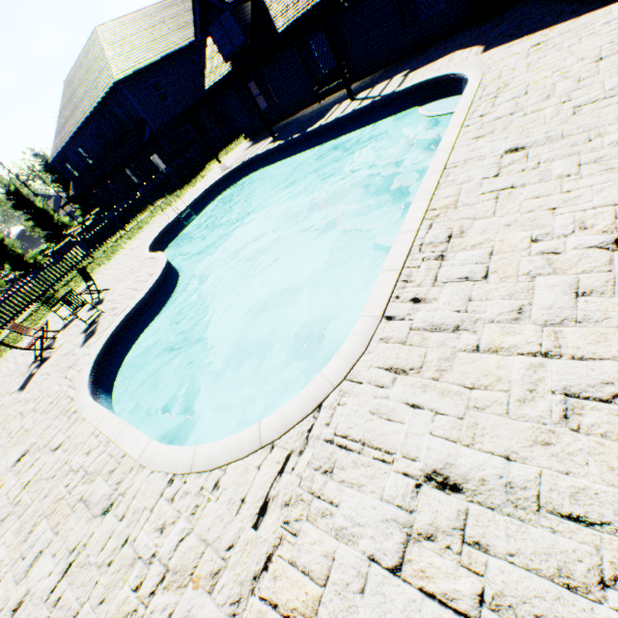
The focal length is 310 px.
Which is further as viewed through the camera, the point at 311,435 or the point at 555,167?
the point at 555,167

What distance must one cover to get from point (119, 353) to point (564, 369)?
29.5ft

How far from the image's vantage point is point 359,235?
9.88 m

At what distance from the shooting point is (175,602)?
2686 mm

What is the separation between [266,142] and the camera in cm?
1658

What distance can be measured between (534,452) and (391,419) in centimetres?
107

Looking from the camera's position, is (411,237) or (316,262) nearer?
(411,237)

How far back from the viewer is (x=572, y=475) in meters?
2.01

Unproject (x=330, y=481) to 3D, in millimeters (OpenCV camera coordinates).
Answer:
(193, 1529, 2740)

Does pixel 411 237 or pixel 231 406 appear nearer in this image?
pixel 411 237

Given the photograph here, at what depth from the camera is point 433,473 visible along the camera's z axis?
240 centimetres

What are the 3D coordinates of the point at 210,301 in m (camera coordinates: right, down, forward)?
(-4.00, -0.29, 12.48)

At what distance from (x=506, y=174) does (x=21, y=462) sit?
958 centimetres

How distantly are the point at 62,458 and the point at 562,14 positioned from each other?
48.4ft

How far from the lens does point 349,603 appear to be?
6.96ft

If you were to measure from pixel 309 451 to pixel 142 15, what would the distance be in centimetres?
3912

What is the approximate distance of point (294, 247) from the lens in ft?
39.6

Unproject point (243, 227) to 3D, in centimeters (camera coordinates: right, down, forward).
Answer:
(-354, -443, 1678)

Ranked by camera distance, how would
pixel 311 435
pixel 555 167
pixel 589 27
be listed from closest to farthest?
pixel 311 435 < pixel 555 167 < pixel 589 27

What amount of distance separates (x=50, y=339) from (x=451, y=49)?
17.2m

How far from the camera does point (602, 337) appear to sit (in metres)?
2.47

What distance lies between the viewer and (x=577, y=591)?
5.54ft

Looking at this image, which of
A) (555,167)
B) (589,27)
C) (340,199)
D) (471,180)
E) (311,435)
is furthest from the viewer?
(340,199)
